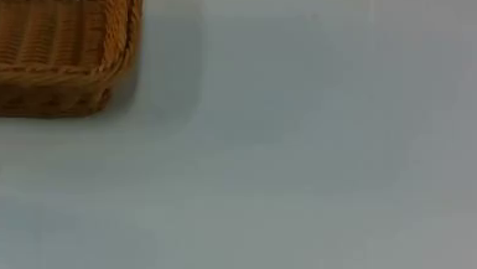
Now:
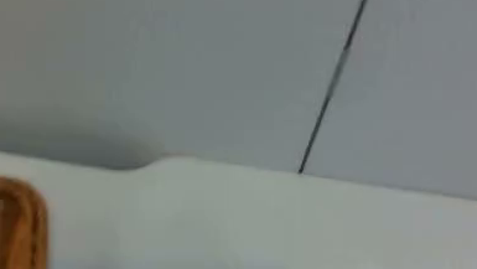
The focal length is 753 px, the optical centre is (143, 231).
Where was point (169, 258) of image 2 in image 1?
[253, 12]
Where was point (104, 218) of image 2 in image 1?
out of view
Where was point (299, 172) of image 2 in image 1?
out of view
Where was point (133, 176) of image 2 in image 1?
out of view
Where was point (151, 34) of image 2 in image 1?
out of view
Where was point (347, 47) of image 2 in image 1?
out of view
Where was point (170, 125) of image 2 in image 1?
out of view
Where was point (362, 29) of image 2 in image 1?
out of view
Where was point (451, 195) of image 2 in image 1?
out of view
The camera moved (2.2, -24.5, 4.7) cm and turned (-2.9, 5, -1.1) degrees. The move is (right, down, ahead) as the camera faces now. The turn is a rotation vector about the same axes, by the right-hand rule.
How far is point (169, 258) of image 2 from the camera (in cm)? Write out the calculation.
In image 1: (253, 12)
Lens distortion: small
Corrected for the turn = (253, 12) rotated by (2.9, -5, 1.1) degrees = (192, -26)
Parallax in y = -26 - 258 = -284 px
Pixels from centre = -26 - 231 = -257 px
Depth = (focal length * move down - pixels from centre * move ahead) / parallax = (753 * (-24.5) - (-257) * 4.7) / (-284) = (-18448.5 - (-1207.9)) / (-284) = -17240.6 / (-284) = 60.7 cm
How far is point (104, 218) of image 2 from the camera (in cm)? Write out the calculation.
In image 1: out of view, so can't triangulate
Depth ~ 63.0 cm
